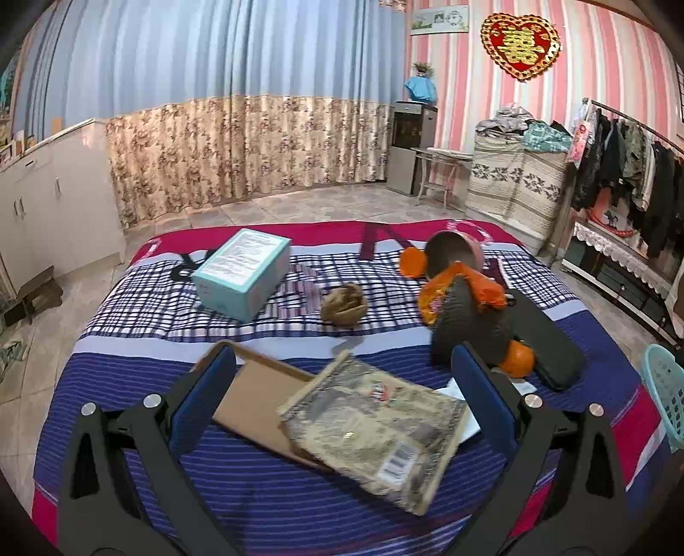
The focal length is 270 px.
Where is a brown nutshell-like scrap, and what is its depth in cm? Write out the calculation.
Pixel: (344, 306)
Endpoints: (320, 317), (365, 298)
Apparent size = sqrt((365 - 320)^2 + (317 - 298)^2) = 49 px
True size ≈ 4.7 cm
Distance from the camera = focal length * true size / apparent size = 270 * 4.7 / 49 = 25.9 cm
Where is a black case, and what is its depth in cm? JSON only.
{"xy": [545, 342], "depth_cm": 23.0}
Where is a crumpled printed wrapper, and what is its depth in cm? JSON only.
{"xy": [376, 432], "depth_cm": 15.3}
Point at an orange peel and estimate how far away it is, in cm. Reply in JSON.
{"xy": [411, 262], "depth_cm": 34.5}
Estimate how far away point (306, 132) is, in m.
2.266
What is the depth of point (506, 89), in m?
1.655
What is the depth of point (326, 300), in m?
0.258
